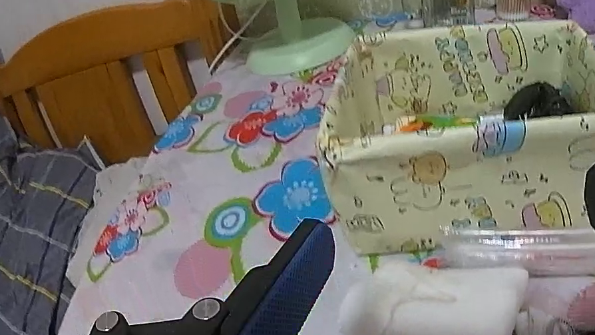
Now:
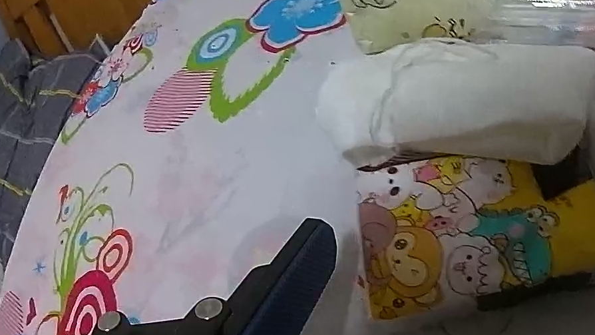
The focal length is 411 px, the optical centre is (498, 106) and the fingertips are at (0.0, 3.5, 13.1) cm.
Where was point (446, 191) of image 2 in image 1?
out of view
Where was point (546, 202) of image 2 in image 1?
out of view
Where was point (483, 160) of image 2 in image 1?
out of view
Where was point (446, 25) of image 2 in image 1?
[418, 242]
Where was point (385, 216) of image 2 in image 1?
out of view
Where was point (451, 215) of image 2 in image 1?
out of view
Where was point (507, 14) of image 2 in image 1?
[462, 248]
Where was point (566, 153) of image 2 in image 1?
out of view
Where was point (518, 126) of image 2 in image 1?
out of view
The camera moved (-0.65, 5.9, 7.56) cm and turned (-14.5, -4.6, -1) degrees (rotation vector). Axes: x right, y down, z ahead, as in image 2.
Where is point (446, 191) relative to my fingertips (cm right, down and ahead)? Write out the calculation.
Same point in image 1: out of view, so can't triangulate
Estimated depth ≈ 12.2 cm
Right of the camera = (x − centre x) × depth ÷ focal length = (446 − 498) × 12.2 ÷ 411 = -1.5 cm
Down from the camera = (y − centre y) × depth ÷ focal length = (191 − 106) × 12.2 ÷ 411 = 2.5 cm
From the fingertips = (right, down, depth) − fingertips = (-1.5, 2.5, 12.2) − (0.0, 3.5, 13.1) = (-1.5, -1.0, -0.9) cm
Would closing now pinch that exact spot? maybe
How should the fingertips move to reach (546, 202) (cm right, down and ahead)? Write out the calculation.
Same point in image 1: out of view, so can't triangulate
Estimated depth ≈ 11.5 cm
Right of the camera = (x − centre x) × depth ÷ focal length = (546 − 498) × 11.5 ÷ 411 = 1.3 cm
Down from the camera = (y − centre y) × depth ÷ focal length = (202 − 106) × 11.5 ÷ 411 = 2.7 cm
From the fingertips = (right, down, depth) − fingertips = (1.3, 2.7, 11.5) − (0.0, 3.5, 13.1) = (1.3, -0.8, -1.6) cm
Would closing now pinch that exact spot? maybe
